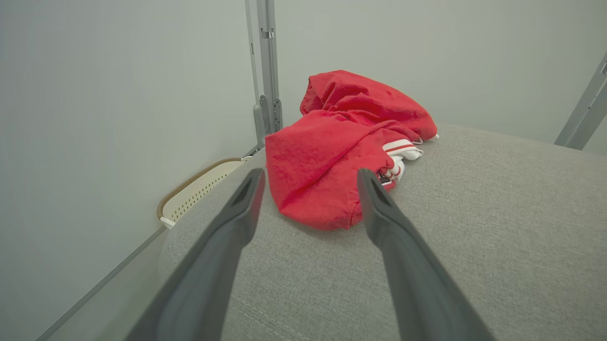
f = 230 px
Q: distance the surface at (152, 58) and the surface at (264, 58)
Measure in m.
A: The segment joining the surface at (152, 58) and the surface at (264, 58) has a length of 0.450 metres.
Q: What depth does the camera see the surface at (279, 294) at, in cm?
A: Measured from the camera, the surface at (279, 294) is 20.4 centimetres away.
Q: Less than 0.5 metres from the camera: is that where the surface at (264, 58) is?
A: No
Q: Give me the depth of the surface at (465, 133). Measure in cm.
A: In camera coordinates, the surface at (465, 133) has a depth of 42.3 centimetres.
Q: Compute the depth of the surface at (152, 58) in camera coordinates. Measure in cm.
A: The surface at (152, 58) appears at a camera distance of 48.4 centimetres.
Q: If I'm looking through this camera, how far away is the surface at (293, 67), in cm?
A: Relative to the camera, the surface at (293, 67) sits at a depth of 88.8 centimetres.
